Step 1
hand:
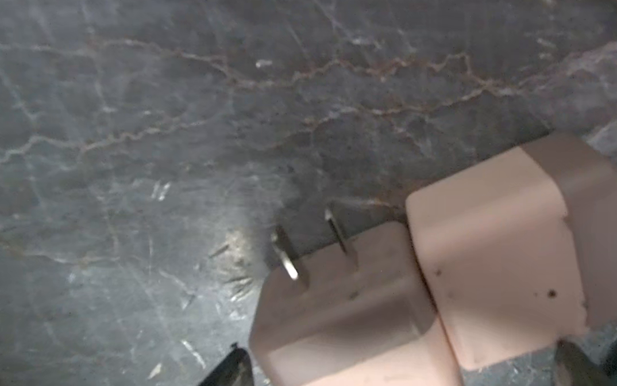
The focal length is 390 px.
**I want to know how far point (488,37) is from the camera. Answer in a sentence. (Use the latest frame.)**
The distance from the camera to point (488,37) is 0.080 m.

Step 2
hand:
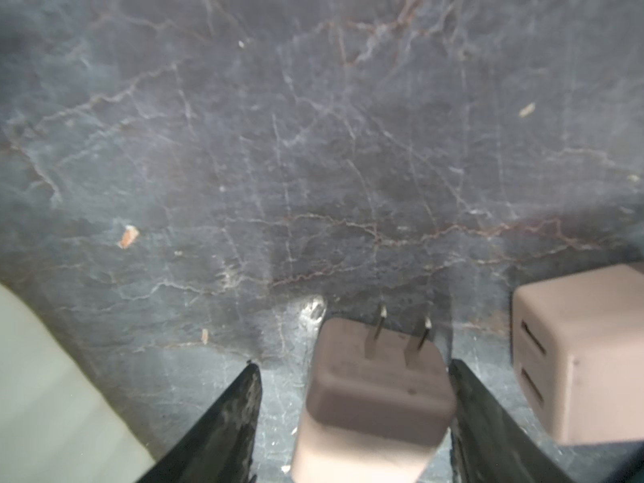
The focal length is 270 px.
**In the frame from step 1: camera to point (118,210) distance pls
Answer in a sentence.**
Point (118,210) sits 0.106 m from the camera.

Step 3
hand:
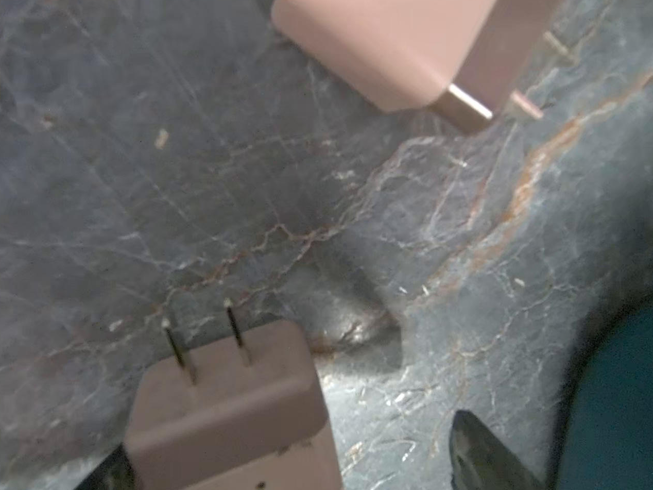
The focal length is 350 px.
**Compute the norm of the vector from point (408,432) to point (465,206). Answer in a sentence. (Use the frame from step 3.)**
The vector from point (408,432) to point (465,206) has a length of 0.071 m.

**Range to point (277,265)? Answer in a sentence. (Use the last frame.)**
Seen from the camera, point (277,265) lies at a depth of 0.087 m.

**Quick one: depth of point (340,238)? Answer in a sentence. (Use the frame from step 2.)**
The distance between the camera and point (340,238) comes out to 0.082 m.

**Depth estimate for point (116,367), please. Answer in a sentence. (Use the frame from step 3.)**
Relative to the camera, point (116,367) sits at a depth of 0.081 m.

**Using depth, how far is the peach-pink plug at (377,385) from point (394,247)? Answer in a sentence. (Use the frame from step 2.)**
The distance of the peach-pink plug at (377,385) from point (394,247) is about 0.036 m.

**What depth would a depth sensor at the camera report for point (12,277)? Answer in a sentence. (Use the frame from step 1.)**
Point (12,277) lies at roughly 0.116 m from the camera.

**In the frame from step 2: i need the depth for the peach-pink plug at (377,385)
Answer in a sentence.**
The camera is separated from the peach-pink plug at (377,385) by 0.072 m.

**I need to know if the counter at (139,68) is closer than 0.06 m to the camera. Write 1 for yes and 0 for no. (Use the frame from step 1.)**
0

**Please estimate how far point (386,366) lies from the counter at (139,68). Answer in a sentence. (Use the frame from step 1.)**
The segment joining point (386,366) and the counter at (139,68) has a length of 0.081 m.

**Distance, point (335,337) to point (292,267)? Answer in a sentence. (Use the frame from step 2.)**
Measured point to point, point (335,337) and point (292,267) are 0.024 m apart.

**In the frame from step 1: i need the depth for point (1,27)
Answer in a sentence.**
The scene depth at point (1,27) is 0.091 m.

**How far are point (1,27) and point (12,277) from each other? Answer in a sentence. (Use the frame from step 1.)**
A straight line from point (1,27) to point (12,277) would be 0.058 m long.

